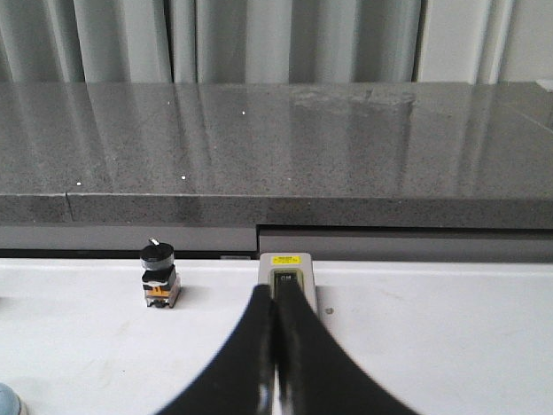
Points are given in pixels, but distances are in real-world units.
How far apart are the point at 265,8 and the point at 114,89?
0.403m

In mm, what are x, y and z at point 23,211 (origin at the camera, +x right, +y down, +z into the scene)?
(-306, 5, 530)

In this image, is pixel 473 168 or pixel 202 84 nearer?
pixel 473 168

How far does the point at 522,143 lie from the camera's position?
667 mm

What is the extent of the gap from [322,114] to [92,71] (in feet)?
2.038

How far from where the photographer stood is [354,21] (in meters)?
1.010

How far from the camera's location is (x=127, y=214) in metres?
0.528

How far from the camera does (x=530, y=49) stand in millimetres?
1025

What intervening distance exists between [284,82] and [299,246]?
0.640 meters

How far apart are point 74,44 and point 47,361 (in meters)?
0.887

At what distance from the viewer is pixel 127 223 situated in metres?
0.539

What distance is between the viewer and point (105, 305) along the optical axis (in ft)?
1.597

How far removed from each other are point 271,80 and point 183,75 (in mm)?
219

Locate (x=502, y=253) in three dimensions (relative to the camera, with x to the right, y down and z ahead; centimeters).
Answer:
(27.8, 5.6, 54.7)

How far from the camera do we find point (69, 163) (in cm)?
60.5

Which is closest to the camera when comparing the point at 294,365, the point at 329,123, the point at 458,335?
the point at 294,365

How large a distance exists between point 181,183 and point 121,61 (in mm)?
694

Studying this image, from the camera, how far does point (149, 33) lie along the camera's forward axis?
101.9cm

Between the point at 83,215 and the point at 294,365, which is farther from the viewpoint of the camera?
the point at 83,215

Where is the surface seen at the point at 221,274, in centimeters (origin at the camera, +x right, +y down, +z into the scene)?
(-6.8, 8.2, 53.6)

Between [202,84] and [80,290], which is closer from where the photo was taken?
[80,290]

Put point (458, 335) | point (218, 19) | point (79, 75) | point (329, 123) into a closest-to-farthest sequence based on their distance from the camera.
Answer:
point (458, 335)
point (329, 123)
point (218, 19)
point (79, 75)

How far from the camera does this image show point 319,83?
1069 mm
